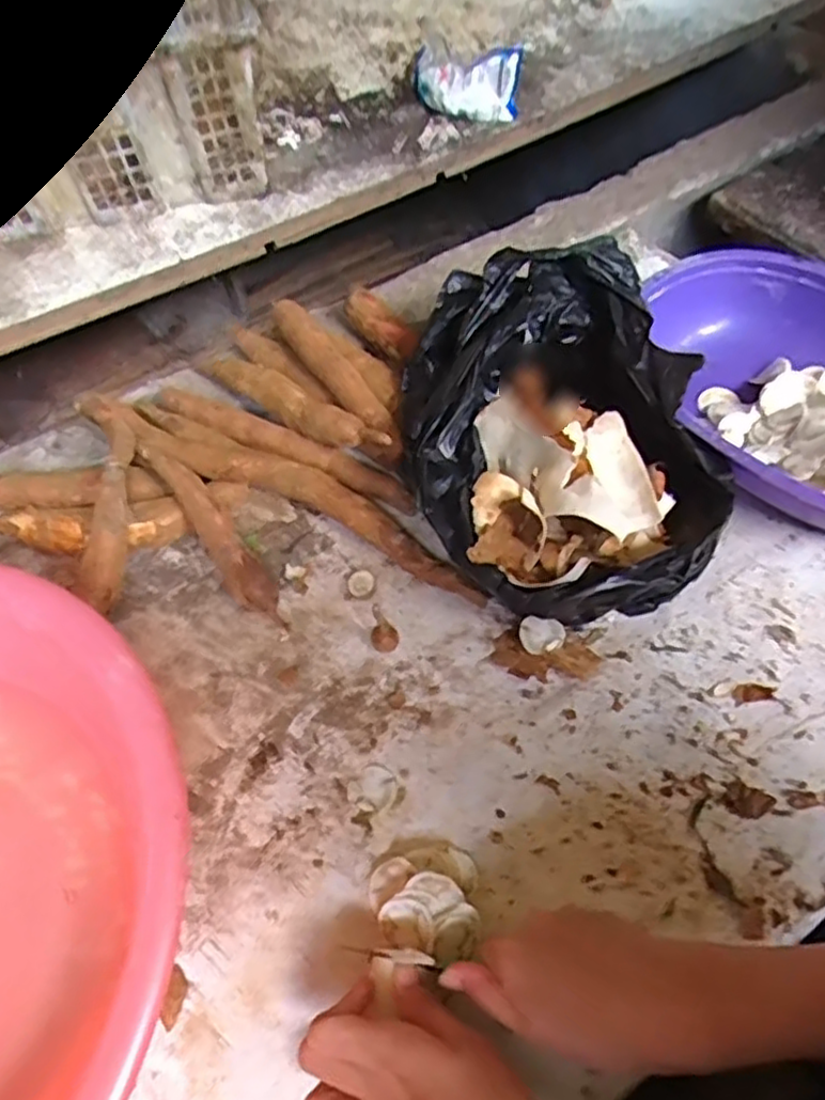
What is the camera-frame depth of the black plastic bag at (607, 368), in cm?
54.8
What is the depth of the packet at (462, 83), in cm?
84.1
